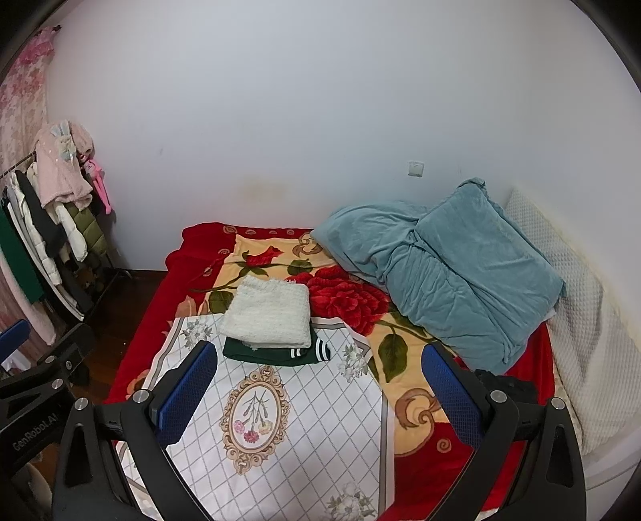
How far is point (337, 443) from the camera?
743 millimetres

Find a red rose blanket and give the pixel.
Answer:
(341, 293)

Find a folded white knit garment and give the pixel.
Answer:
(269, 317)

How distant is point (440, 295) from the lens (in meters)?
0.937

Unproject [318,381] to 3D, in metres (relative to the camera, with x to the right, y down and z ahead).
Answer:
(-0.004, 0.473, 0.938)

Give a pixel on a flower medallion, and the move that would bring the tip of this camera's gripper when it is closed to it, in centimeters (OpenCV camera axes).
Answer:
(255, 419), offset (-25.0, 55.2, 66.1)

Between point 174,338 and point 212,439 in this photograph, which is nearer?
point 212,439

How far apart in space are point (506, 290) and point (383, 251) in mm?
742

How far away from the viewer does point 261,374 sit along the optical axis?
3.068 feet

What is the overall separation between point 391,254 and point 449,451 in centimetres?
94.3

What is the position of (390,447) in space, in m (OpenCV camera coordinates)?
(0.273, 0.693, 0.729)

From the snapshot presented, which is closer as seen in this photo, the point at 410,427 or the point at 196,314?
the point at 410,427

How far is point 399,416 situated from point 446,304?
0.511 m

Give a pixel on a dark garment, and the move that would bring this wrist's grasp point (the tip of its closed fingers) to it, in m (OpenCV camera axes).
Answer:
[505, 383], offset (1.002, 0.589, 0.795)

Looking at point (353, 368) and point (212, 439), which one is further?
point (353, 368)

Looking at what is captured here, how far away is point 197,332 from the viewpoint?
1.059 m

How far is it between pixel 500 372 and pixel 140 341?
192.5 centimetres

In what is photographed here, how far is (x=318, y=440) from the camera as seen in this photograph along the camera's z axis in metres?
0.748

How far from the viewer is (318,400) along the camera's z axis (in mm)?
876

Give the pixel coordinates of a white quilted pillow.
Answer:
[577,305]

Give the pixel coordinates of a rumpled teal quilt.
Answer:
(453, 265)

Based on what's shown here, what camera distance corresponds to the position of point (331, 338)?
3.643 feet

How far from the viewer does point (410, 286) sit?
0.999m
